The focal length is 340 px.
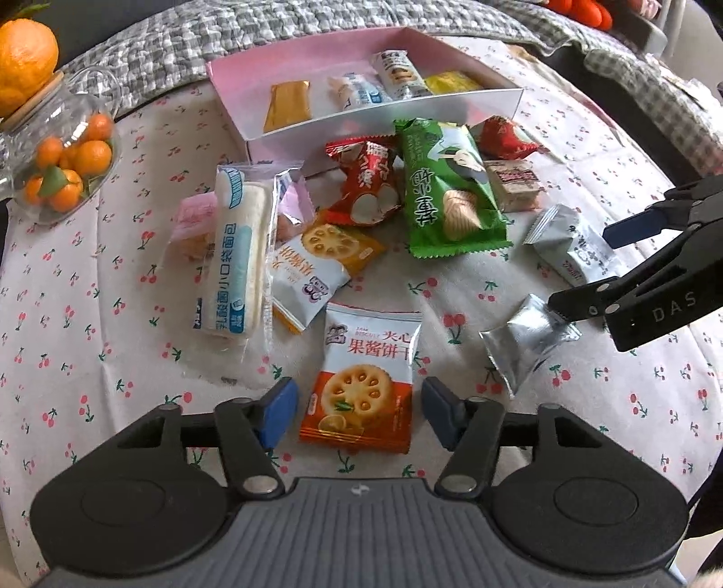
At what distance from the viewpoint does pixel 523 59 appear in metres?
0.38

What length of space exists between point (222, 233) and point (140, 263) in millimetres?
88

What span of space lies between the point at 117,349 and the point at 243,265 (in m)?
0.10

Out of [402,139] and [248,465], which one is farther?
[402,139]

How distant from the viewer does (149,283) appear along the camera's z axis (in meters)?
0.19

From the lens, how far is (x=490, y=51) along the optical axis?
0.38 meters

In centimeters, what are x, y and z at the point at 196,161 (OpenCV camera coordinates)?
(-13.8, -12.5, 24.5)

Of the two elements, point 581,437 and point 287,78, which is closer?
point 581,437

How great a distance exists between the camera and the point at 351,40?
11.88 inches

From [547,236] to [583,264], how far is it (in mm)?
29

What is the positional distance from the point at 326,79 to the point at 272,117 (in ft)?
0.35

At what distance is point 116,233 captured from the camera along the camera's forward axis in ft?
0.69

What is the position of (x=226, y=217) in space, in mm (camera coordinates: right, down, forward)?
(-69, -47, 163)

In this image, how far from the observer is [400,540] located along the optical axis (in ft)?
0.15

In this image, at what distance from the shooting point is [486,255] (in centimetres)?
19.5

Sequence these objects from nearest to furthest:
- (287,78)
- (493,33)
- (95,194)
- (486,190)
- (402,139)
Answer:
1. (486,190)
2. (402,139)
3. (95,194)
4. (287,78)
5. (493,33)

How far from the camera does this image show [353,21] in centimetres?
31.9

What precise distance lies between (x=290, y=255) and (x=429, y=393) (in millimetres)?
106

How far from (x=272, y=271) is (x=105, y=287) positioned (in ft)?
0.45

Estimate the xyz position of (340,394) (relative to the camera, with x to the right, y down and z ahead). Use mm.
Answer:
(-8, 39, 149)

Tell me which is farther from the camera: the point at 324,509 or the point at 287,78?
the point at 287,78

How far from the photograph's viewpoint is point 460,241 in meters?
0.17

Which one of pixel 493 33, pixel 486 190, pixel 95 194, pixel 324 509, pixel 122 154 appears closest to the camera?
pixel 324 509
